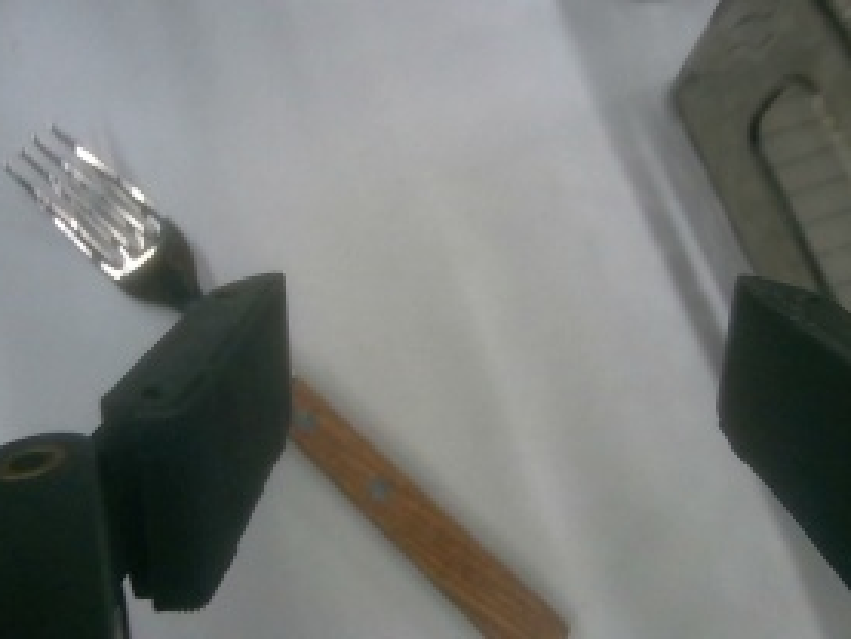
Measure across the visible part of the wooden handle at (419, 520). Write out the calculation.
Actual size ≈ 1.5 cm
Opposite edges: (396, 546), (434, 505)
Size in pixels = √((434 − 396)² + (546 − 505)²) = 56 px
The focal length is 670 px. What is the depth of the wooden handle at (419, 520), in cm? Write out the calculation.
Depth = focal length × actual size ÷ size in pixels = 670 × 1.5 ÷ 56 = 17.9 cm
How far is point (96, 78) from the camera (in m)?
0.218
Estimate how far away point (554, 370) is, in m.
0.195
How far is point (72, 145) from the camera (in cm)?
21.1
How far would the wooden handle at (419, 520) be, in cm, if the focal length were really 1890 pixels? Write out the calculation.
Depth = focal length × actual size ÷ size in pixels = 1890 × 1.5 ÷ 56 = 50.6 cm
